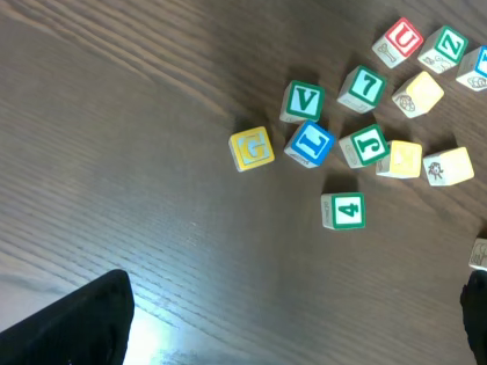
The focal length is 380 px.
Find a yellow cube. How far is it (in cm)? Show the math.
Location: (420, 94)
Edge pixels: (401, 110), (434, 81)
Span in the image = sqrt((434 - 401)^2 + (110 - 81)^2) = 44 px
True span ≈ 4.0 cm
Depth = focal length * true span / span in the image = 380 * 4.0 / 44 = 34.5 cm
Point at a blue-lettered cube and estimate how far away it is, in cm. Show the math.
Location: (311, 141)
Edge pixels: (299, 161), (321, 127)
Span in the image = sqrt((321 - 299)^2 + (161 - 127)^2) = 40 px
True span ≈ 3.5 cm
Depth = focal length * true span / span in the image = 380 * 3.5 / 40 = 33.2 cm
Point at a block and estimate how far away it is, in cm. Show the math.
Location: (401, 41)
Edge pixels: (382, 59), (414, 28)
Span in the image = sqrt((414 - 382)^2 + (59 - 28)^2) = 45 px
True span ≈ 4.1 cm
Depth = focal length * true span / span in the image = 380 * 4.1 / 45 = 34.6 cm
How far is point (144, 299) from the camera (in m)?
0.311
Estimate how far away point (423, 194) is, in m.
0.376
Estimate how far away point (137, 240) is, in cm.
31.4
